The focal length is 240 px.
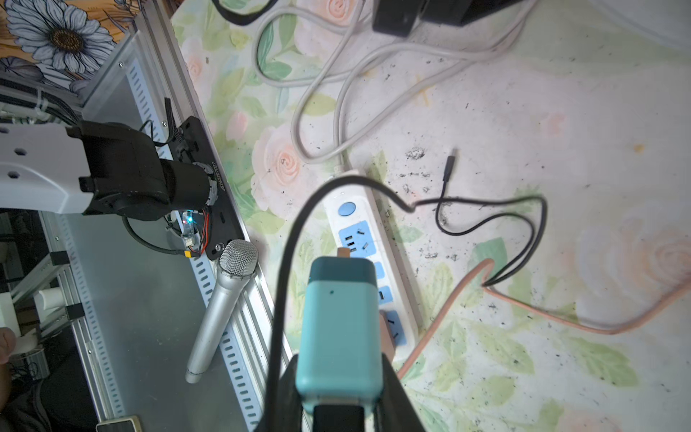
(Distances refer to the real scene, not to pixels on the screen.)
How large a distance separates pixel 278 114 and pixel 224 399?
0.412 metres

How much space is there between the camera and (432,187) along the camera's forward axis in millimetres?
250

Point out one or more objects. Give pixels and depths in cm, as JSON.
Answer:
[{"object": "teal plug", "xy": [340, 329], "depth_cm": 7.9}]

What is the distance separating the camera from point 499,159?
8.90 inches

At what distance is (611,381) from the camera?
20.5 cm

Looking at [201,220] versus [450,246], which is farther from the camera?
[201,220]

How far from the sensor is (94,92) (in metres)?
0.470

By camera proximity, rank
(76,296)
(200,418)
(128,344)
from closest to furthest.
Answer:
(200,418)
(128,344)
(76,296)

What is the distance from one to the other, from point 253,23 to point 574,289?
0.453 meters

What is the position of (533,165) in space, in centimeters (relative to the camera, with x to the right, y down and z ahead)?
(17.5, -5.3, 21.7)

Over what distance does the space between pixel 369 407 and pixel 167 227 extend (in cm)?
45.2

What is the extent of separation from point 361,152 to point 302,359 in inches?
9.32

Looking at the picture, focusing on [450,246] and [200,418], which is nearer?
[450,246]

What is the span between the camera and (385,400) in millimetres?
70

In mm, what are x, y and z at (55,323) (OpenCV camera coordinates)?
(-635, 195, 539)

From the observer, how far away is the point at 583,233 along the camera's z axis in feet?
0.677

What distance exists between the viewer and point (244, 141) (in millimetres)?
338

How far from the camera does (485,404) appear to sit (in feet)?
0.798
